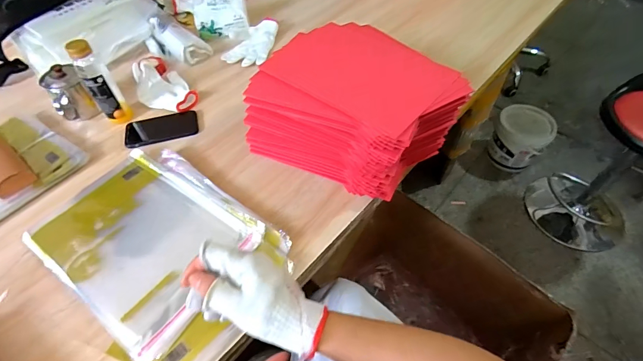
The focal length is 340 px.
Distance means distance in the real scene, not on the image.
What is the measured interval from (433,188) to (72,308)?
4.876 ft

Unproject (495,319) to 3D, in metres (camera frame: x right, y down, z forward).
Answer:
(0.530, 0.425, 1.035)

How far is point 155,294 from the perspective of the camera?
507 mm

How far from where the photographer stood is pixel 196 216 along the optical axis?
584 millimetres

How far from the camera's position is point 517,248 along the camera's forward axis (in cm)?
141.7

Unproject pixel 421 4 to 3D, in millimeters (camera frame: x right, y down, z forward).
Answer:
(320, -564, 1093)

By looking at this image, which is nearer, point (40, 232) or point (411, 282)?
point (40, 232)

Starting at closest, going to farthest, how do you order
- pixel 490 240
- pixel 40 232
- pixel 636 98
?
pixel 40 232 → pixel 636 98 → pixel 490 240

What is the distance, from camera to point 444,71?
610 mm

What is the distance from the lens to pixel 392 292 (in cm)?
128.7

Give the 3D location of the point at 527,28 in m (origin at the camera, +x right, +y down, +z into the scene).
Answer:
(0.560, -0.413, 0.926)

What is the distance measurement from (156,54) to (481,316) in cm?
121.3

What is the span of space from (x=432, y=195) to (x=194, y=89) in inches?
48.76

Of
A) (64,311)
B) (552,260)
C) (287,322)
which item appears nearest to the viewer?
(287,322)

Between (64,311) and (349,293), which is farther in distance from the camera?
(349,293)

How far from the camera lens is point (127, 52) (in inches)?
34.54

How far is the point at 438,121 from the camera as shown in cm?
57.7

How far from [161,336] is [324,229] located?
284 millimetres

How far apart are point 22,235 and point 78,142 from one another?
0.778 feet

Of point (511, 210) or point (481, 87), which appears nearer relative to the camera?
point (481, 87)

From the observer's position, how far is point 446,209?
1609 millimetres

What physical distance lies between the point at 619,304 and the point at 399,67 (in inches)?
52.32

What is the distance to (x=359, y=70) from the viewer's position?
664 millimetres
